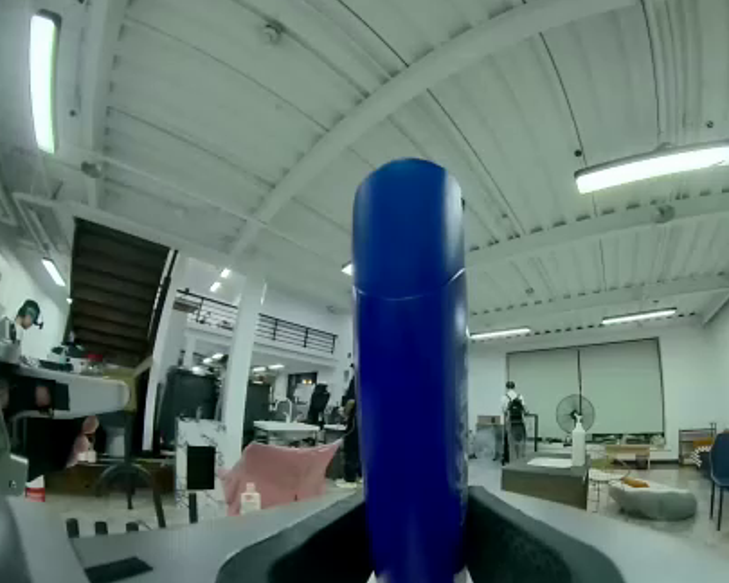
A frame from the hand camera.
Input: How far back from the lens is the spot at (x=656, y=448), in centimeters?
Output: Its depth is about 250.0 cm.
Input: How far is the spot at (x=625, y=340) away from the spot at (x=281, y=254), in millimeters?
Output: About 5928 mm, straight-line.
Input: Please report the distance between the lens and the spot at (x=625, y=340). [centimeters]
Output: Roughly 352.0 cm.
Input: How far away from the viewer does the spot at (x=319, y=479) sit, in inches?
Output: It's about 58.8 in away.
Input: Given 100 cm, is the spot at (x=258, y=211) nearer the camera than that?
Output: No
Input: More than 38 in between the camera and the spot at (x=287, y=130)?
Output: Yes
